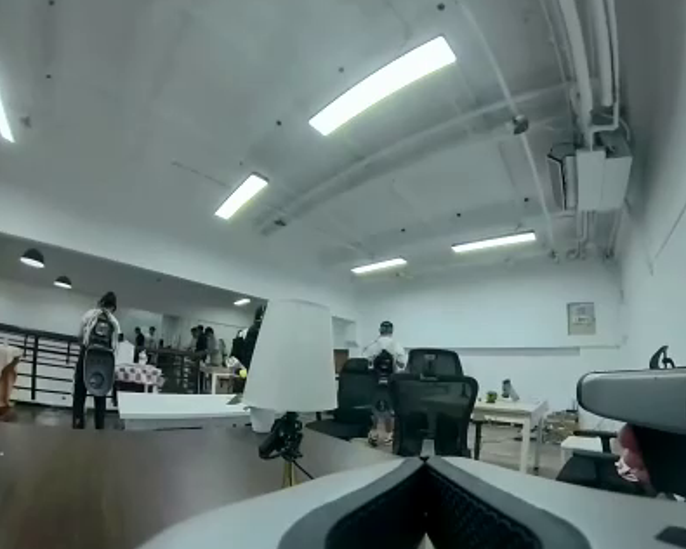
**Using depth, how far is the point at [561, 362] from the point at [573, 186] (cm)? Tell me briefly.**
As the crow flies, the point at [561, 362] to the point at [573, 186] is 279.9 cm.

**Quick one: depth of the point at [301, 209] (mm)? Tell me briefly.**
The depth of the point at [301, 209] is 4272 mm.

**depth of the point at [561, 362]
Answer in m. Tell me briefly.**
The point at [561, 362] is at a depth of 3.028 m.

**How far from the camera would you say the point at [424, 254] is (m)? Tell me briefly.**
The point at [424, 254] lies at roughly 4.897 m from the camera.

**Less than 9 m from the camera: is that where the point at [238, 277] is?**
yes

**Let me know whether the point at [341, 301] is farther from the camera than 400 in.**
no

